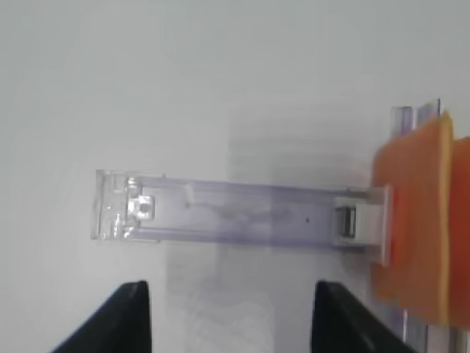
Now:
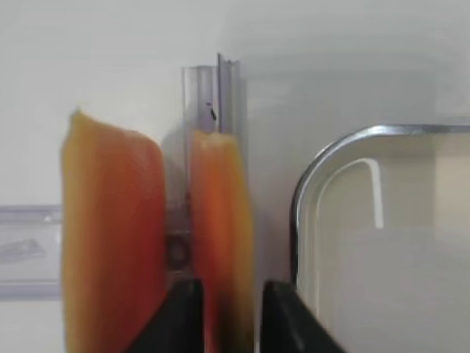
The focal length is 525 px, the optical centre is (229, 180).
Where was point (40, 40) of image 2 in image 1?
[305, 83]
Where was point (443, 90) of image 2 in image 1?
out of view
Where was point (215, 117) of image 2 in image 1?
hidden
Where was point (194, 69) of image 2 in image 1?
[400, 108]
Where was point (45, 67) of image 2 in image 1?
[306, 100]
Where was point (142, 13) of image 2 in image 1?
[369, 73]
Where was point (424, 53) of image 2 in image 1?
out of view
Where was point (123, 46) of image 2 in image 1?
[356, 92]
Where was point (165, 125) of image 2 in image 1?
[378, 142]
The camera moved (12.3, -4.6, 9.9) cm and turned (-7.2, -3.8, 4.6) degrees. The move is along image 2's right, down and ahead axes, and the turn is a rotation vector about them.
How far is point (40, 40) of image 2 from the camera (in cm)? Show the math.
In image 1: (305, 83)
Lens distortion: small
With the camera's turn undone = (305, 83) rotated by (7.2, 3.8, -4.6) degrees = (333, 4)
Disparity in x = 333 - 40 = 293 px
Pixels from centre = 333 - 229 = 104 px
Depth = (focal length · move right - pixels from centre · move ahead) / disparity = (525 · 12.3 - 104 · 9.9) / 293 = (6457.5 - 1029.6) / 293 = 5427.9 / 293 = 18.5 cm
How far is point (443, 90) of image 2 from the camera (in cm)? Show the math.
In image 1: out of view, so can't triangulate
Depth ≈ 18.4 cm
